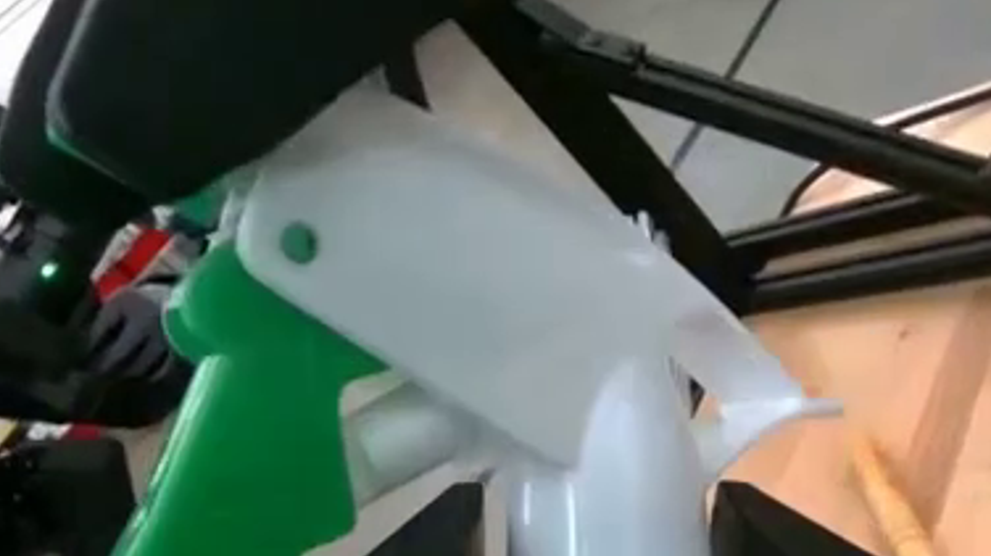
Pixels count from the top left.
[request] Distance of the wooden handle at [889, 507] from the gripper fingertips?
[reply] It's 0.333 metres.
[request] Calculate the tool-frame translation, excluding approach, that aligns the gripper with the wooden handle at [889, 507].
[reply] Shift 0.165 metres to the right and 0.141 metres down.
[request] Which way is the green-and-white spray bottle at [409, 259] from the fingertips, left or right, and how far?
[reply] Just about 0.021 metres to the left.
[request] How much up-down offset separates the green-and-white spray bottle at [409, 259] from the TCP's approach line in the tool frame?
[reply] Approximately 0.036 metres up.
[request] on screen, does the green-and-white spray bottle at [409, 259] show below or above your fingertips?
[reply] The green-and-white spray bottle at [409, 259] appears above the fingertips in the photo.
